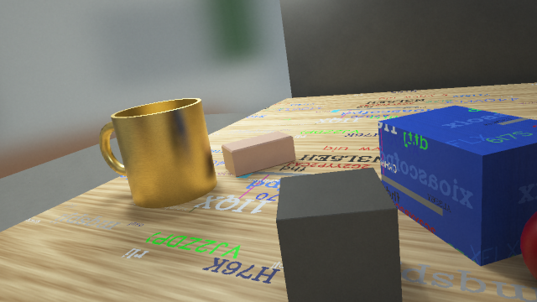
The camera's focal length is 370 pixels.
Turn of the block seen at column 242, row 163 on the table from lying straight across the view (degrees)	24
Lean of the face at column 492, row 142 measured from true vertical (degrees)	90
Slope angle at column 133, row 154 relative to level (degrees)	90
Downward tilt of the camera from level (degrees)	16
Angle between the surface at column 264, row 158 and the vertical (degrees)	0
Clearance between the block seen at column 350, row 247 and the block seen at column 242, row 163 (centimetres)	15.8
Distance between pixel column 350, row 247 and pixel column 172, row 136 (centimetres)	19.6
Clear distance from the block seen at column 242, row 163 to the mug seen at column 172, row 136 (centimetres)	1.7
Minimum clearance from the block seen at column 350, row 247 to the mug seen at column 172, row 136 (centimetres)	13.5
